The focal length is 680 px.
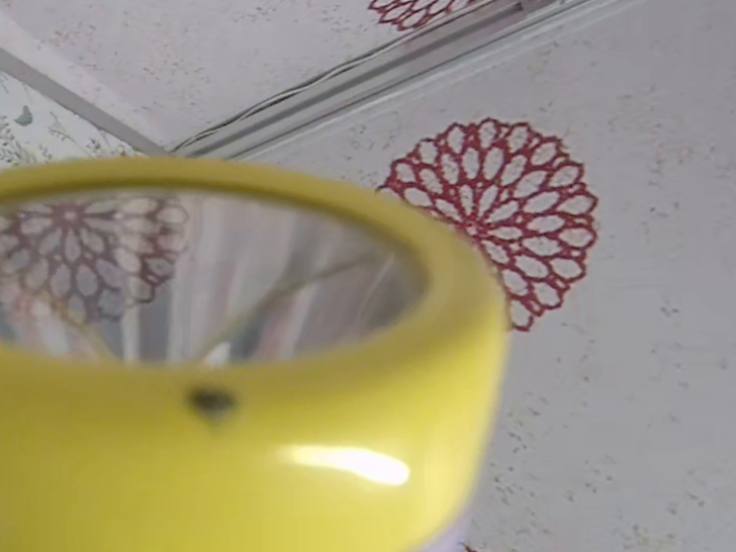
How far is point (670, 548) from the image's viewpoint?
2.170ft

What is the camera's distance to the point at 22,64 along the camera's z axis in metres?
0.489

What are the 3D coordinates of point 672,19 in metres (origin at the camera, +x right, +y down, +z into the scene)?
(0.243, -0.202, 0.721)

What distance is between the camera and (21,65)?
1.603 feet

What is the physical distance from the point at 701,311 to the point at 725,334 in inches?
0.92

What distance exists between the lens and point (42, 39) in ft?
1.696

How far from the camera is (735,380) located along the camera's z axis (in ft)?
2.199

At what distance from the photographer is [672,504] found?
667 millimetres

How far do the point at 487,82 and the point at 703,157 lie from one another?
0.620 ft

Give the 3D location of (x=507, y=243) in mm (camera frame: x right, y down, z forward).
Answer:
(119, -26, 727)

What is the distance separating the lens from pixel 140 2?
53.1cm

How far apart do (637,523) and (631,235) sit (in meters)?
0.235

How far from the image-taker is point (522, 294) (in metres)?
0.717

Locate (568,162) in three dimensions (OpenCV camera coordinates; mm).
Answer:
(168, -94, 724)

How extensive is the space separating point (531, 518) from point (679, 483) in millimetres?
117

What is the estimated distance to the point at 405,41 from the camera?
0.723 meters

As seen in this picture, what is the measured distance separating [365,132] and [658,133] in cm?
25.6

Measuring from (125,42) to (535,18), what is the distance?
1.233ft
